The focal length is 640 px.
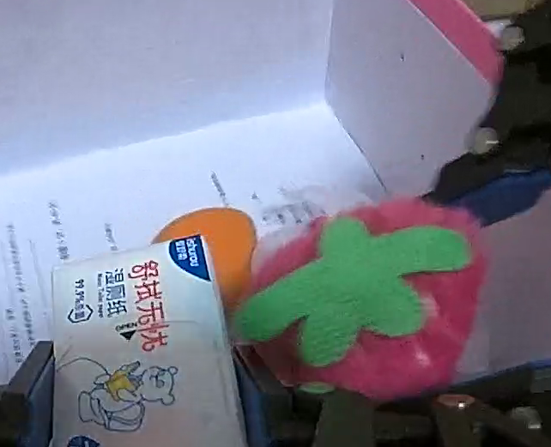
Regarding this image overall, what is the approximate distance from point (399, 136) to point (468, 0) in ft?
3.707

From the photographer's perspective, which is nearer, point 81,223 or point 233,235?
point 233,235

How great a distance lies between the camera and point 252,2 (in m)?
0.260

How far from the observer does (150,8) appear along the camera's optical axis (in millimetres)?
244

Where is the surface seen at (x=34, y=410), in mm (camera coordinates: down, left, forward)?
(35, 43, 109)

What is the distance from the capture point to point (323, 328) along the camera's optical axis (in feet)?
0.475

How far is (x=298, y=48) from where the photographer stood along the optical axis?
0.289 m

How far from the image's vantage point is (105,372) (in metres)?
0.132

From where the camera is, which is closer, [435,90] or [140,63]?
[435,90]

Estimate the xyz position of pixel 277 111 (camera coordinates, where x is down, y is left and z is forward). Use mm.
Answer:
(-55, -2, 315)

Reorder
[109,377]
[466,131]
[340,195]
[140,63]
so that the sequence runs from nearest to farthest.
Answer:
[109,377]
[466,131]
[140,63]
[340,195]

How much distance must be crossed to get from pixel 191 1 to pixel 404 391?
0.178 m

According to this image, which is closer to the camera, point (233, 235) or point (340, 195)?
point (233, 235)

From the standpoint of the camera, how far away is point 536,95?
14.2 cm

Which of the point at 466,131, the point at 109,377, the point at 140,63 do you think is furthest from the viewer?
the point at 140,63

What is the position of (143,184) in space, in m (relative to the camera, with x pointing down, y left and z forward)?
(-0.018, 0.059, 0.284)

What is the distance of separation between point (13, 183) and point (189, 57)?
10.0cm

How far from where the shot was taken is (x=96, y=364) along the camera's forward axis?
13.4 cm

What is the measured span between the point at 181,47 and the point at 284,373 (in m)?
0.165

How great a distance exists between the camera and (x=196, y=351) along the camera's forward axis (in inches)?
5.36

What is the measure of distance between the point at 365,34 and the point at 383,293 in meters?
0.154

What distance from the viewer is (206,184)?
287 millimetres

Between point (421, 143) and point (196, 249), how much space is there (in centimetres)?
12.6
